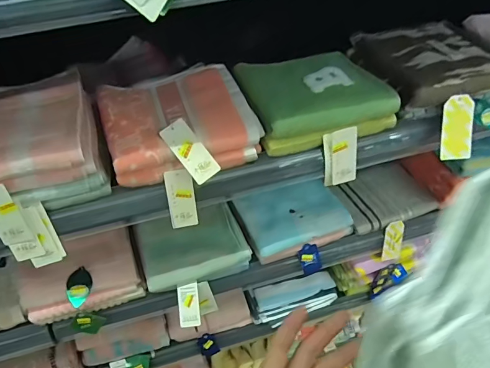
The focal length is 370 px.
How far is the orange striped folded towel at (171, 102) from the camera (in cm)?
49.8
